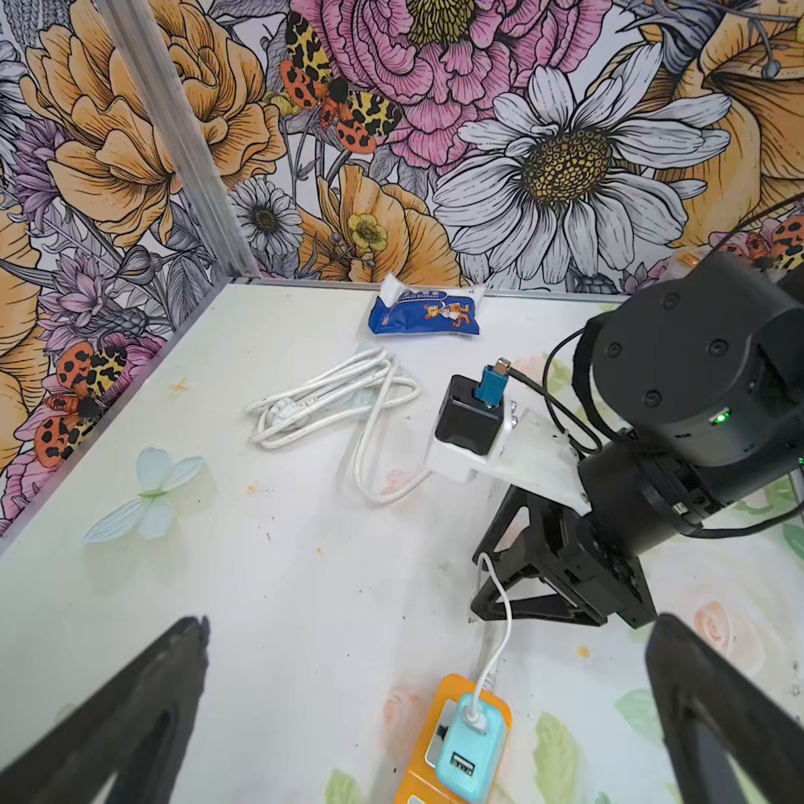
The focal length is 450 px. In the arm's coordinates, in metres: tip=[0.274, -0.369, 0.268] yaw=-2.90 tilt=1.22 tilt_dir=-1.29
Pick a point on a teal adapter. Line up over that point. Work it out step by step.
Teal adapter: pixel (467, 756)
Spot straight below the gripper: (468, 758)
Error right in the picture: about -0.001 m
Error up in the picture: about 0.000 m
Picture right, in the arm's axes = (cos(yaw), sin(yaw)) = (cos(-2.90), sin(-2.90)) = (-0.971, -0.239)
Picture up, in the arm's axes = (-sin(yaw), cos(yaw)) = (0.239, -0.971)
Move = error right * picture right + error up * picture up = -0.001 * (-0.971, -0.239) + 0.000 * (0.239, -0.971) = (0.001, 0.000) m
New position = tip + move = (0.274, -0.369) + (0.001, 0.000) = (0.275, -0.369) m
Distance to move = sqrt(0.001^2 + 0.000^2) = 0.001 m
Lined up to begin with (within 0.02 m)? 0.001 < 0.02, so yes
